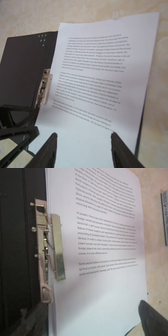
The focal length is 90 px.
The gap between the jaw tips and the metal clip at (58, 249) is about 0.067 m.
